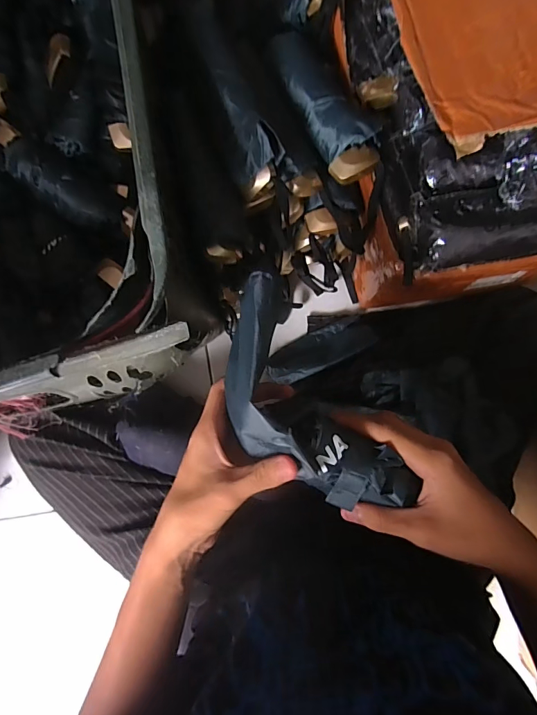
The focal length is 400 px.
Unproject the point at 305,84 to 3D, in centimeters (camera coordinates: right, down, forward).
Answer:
(3.8, -27.9, 41.8)

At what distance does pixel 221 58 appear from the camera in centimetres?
37.4

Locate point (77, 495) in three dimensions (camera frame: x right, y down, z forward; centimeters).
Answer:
(-23.8, 17.2, 49.5)

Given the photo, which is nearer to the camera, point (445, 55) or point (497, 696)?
point (497, 696)

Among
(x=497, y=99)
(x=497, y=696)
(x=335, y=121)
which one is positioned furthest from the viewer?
(x=335, y=121)

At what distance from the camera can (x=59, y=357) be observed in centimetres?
28.1

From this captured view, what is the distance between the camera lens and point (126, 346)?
0.29 meters

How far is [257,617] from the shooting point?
29.4 centimetres

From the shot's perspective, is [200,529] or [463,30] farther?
[463,30]

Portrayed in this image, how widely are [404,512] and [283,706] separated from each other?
14.3 cm

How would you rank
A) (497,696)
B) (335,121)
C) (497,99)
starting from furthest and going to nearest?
(335,121) > (497,99) > (497,696)

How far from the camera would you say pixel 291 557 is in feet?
1.24

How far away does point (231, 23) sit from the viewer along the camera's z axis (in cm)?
63.2

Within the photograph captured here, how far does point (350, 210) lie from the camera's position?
45.5cm

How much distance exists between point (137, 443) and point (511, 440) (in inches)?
17.32

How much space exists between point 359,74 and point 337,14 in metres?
0.07

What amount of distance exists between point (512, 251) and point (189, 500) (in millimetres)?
390

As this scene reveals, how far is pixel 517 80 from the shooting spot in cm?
29.3

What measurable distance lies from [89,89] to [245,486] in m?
0.44

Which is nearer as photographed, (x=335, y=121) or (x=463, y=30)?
(x=463, y=30)

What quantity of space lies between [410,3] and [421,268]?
8.50 inches

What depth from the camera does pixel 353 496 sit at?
0.28 metres

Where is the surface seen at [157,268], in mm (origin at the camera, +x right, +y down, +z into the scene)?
(-80, -64, 289)
